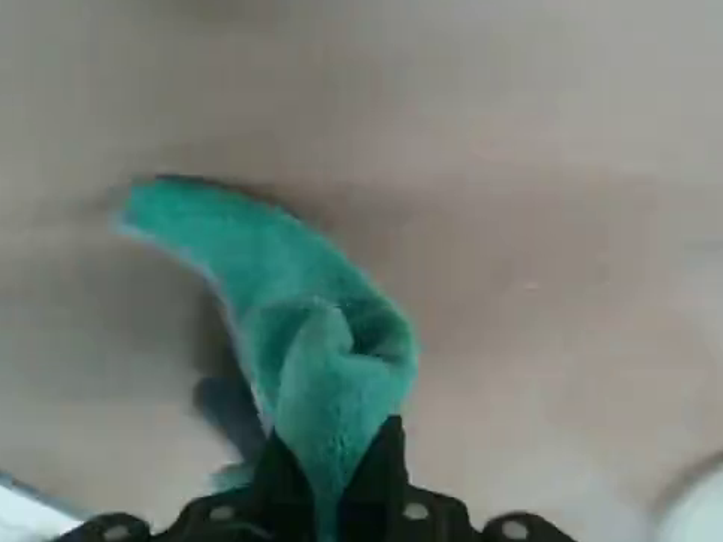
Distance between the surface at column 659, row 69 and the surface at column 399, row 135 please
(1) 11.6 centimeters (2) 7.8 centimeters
1
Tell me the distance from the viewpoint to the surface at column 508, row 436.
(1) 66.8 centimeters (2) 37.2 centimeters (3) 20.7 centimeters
2
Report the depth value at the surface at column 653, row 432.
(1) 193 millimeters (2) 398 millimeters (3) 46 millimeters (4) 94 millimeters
2
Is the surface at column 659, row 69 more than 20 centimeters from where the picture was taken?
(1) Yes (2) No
1
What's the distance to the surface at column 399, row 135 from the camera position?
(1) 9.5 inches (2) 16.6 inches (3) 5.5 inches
1
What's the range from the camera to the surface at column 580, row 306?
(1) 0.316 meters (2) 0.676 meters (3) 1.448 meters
1
